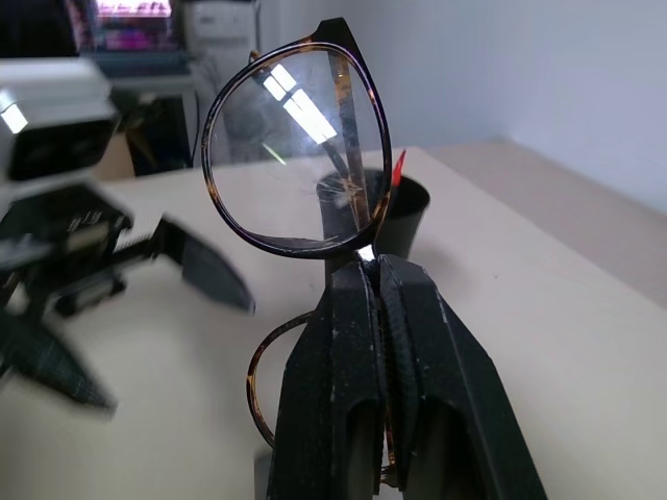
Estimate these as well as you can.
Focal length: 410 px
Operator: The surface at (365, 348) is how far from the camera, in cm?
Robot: Close to 6.4cm.
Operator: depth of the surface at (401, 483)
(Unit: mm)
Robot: Approximately 67mm.
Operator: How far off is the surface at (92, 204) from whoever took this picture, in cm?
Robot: About 20.1cm from the camera.
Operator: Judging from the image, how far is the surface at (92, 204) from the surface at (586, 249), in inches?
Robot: 18.4in
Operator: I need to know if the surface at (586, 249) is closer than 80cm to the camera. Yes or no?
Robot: yes
